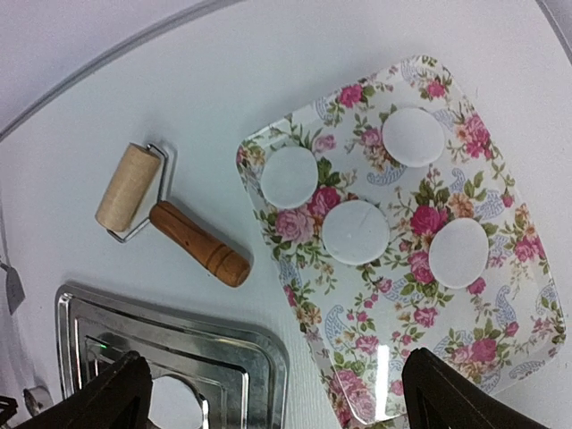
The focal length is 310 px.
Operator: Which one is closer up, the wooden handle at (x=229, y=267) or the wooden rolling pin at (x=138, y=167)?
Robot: The wooden handle
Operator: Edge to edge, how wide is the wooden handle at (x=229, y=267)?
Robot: 24 millimetres
